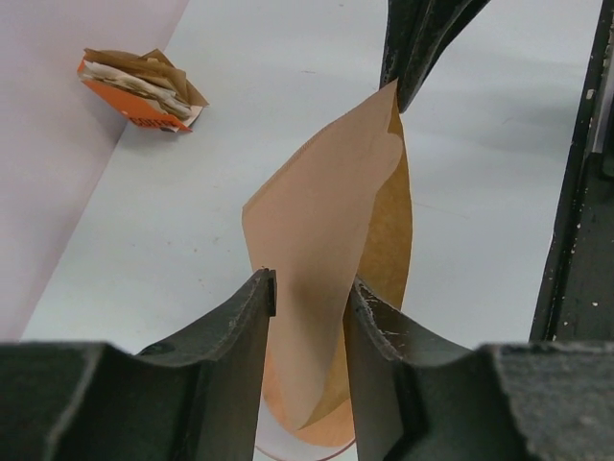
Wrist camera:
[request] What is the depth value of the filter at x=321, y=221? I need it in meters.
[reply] 0.153 m
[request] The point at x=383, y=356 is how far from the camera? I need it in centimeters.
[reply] 7.1 cm
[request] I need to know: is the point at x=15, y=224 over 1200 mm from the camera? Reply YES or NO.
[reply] NO
